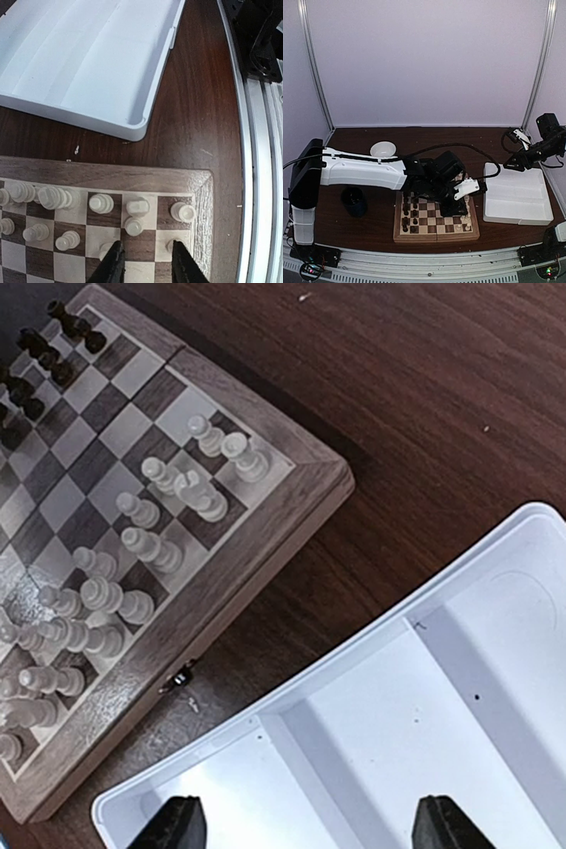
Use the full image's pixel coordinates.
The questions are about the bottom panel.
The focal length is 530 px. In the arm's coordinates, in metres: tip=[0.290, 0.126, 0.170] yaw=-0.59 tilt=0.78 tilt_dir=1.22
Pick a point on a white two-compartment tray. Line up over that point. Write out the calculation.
White two-compartment tray: at (376, 712)
Going straight down, the gripper lands at: (386, 762)
Offset right in the image ≈ -0.003 m
Offset up in the image ≈ 0.024 m
Image right, in the arm's axes = (cos(yaw), sin(yaw)) = (cos(-0.59), sin(-0.59)) = (0.831, -0.556)
Image up, in the arm's axes = (-sin(yaw), cos(yaw)) = (0.556, 0.831)
Move = offset right × image right + offset up × image up = -0.003 × (0.831, -0.556) + 0.024 × (0.556, 0.831) = (0.011, 0.022) m
Target = tip + move = (0.290, 0.126) + (0.011, 0.022) = (0.301, 0.148) m
Distance to move = √(0.011² + 0.022²) = 0.025 m
Lined up before the move (within 0.02 m)? 0.025 ≥ 0.02, so no
